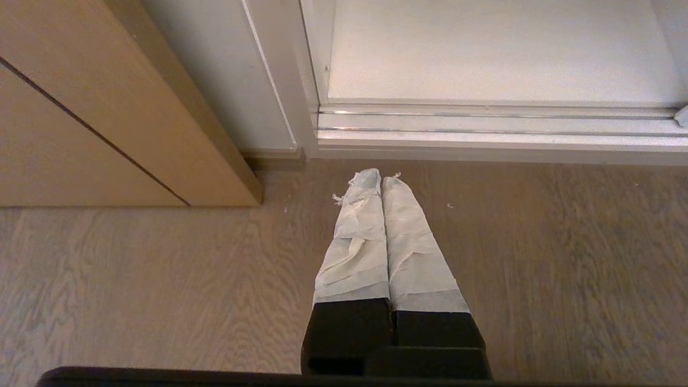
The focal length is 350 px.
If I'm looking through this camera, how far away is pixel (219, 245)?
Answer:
75.8 cm
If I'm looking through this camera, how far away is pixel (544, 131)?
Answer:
75.7 cm
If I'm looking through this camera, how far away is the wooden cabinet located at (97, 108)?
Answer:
43.9 cm
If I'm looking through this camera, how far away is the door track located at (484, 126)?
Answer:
76.6 cm
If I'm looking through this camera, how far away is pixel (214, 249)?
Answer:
75.5 cm
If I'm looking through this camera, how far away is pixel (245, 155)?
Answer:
76.7 cm
